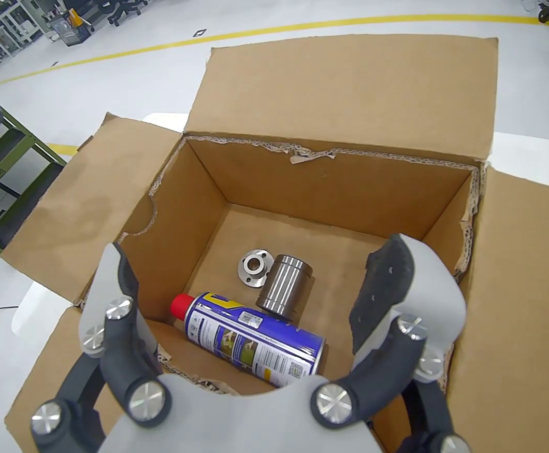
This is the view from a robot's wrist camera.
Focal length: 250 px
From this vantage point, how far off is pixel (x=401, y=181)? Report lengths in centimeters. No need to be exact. 24 cm.
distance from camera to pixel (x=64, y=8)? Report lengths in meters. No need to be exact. 2.82 m.
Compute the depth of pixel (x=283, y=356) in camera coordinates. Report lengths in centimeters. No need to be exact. 24 cm.
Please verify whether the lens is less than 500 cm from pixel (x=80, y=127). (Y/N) Y.
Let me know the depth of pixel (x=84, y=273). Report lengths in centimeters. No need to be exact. 23 cm.
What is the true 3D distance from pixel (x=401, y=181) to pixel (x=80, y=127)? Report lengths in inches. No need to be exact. 103 in.
